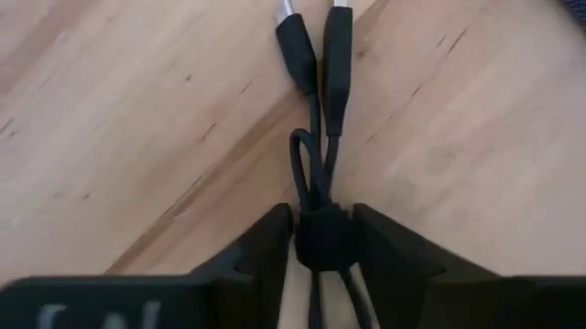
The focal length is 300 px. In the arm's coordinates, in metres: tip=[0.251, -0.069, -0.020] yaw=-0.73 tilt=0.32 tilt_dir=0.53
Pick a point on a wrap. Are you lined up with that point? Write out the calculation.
Wrap: at (322, 239)
Where the gripper would land: (322, 218)
Offset right in the picture ≈ -0.004 m
Offset up in the picture ≈ -0.002 m
Picture right, in the arm's axes = (cos(yaw), sin(yaw)) = (cos(-0.73), sin(-0.73)) = (0.745, -0.667)
Picture up, in the arm's axes = (-sin(yaw), cos(yaw)) = (0.667, 0.745)
Move = offset right × picture right + offset up × picture up = -0.004 × (0.745, -0.667) + (-0.002) × (0.667, 0.745) = (-0.004, 0.001) m
New position = tip + move = (0.251, -0.069) + (-0.004, 0.001) = (0.247, -0.068) m
Distance to move = √((-0.004)² + 0.001²) = 0.004 m
Lined up (within 0.02 m)? 0.004 < 0.02, so yes
